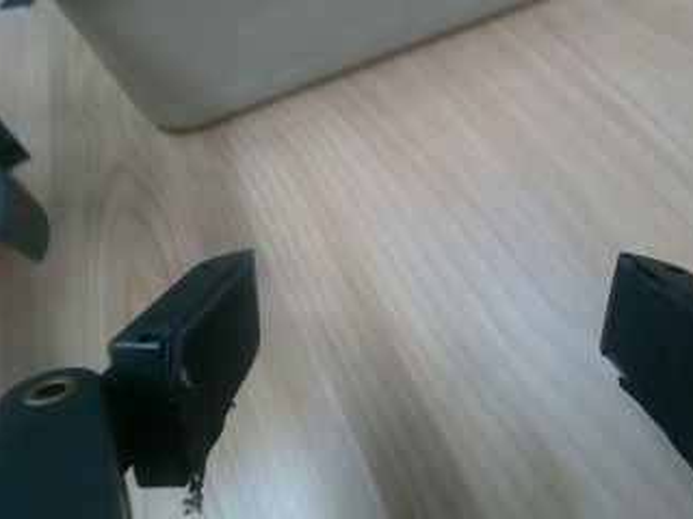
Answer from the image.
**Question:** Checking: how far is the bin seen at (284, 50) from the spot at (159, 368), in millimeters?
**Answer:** About 184 mm, straight-line.

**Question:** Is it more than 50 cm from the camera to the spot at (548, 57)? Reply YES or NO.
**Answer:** NO

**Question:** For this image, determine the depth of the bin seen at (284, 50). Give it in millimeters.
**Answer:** 213 mm, roughly.

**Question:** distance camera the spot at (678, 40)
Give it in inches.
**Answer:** 8.1 in.

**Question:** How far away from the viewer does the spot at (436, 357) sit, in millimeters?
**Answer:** About 145 mm.

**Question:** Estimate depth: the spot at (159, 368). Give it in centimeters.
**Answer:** I'd say 6.4 cm.

